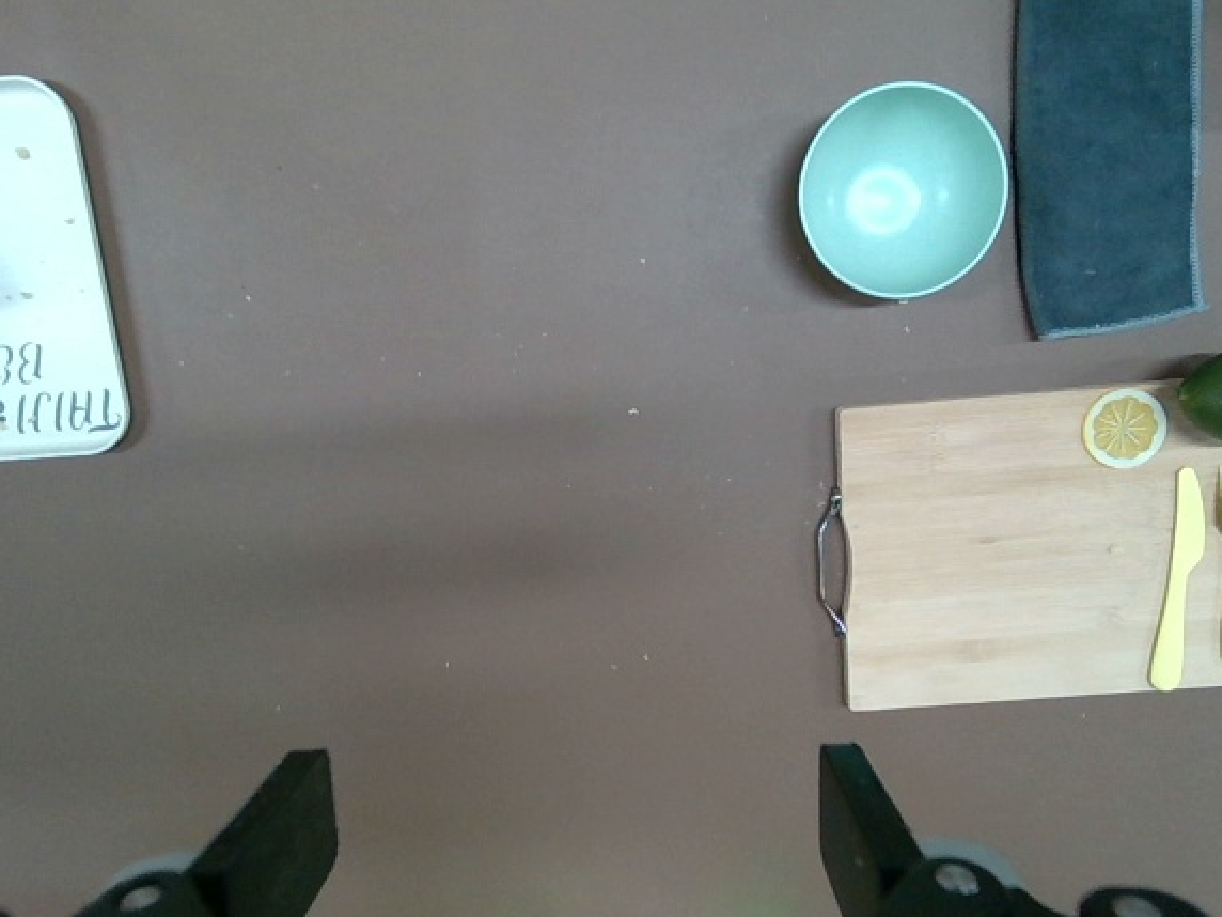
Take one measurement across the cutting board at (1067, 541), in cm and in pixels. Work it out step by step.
Actual size: about 23.5 cm
Edges: (1057, 392), (1078, 693)
Size in pixels = sqrt((1078 - 1057)^2 + (693 - 392)^2) = 302 px
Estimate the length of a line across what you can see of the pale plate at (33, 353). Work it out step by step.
Actual size: about 26.6 cm
Edges: (37, 82), (37, 456)
Size in pixels = 456 - 82 = 374 px
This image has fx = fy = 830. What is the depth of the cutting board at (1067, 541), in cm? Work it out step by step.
Depth = focal length * actual size / size in pixels = 830 * 23.5 / 302 = 64.6 cm
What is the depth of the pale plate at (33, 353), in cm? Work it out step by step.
Depth = focal length * actual size / size in pixels = 830 * 26.6 / 374 = 59.0 cm
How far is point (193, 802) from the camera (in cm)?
67.8
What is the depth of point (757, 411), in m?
0.61
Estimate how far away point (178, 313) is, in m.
0.60
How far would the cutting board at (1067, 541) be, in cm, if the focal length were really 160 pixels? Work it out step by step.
Depth = focal length * actual size / size in pixels = 160 * 23.5 / 302 = 12.5 cm
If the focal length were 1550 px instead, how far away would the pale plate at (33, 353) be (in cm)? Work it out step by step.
Depth = focal length * actual size / size in pixels = 1550 * 26.6 / 374 = 110.2 cm
